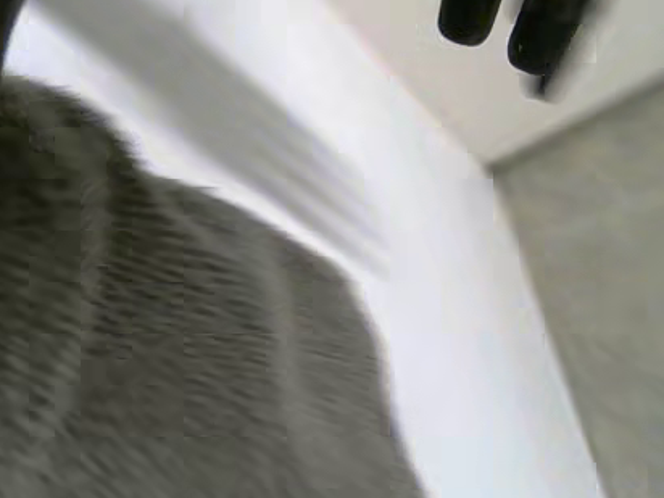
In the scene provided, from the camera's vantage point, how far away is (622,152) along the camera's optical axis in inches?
31.87

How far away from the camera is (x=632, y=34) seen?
0.753m

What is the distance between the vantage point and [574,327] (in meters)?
0.756

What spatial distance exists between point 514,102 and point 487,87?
4.9 centimetres

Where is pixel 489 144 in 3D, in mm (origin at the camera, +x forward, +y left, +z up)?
(860, -209, 141)

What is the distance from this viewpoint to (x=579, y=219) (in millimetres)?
807

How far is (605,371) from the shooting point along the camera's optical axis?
715mm

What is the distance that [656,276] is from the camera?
0.723m

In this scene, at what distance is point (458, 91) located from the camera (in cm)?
78.4

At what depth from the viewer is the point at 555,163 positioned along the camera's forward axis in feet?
2.835

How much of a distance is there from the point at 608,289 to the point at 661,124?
0.217 m

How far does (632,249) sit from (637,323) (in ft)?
0.290

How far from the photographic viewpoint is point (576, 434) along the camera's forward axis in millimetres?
680

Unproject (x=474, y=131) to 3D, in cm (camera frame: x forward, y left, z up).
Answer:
(83.8, -18.5, 15.5)

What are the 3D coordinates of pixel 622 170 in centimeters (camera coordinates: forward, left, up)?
(79.9, -35.5, 9.8)
